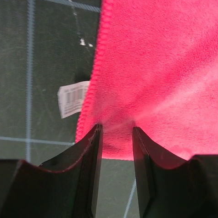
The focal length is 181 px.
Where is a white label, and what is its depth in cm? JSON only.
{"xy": [74, 99], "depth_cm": 14.3}
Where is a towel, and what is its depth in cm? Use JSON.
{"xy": [180, 66], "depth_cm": 13.8}
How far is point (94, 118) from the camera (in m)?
0.15
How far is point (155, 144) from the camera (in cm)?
10.1
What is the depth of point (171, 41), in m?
0.13
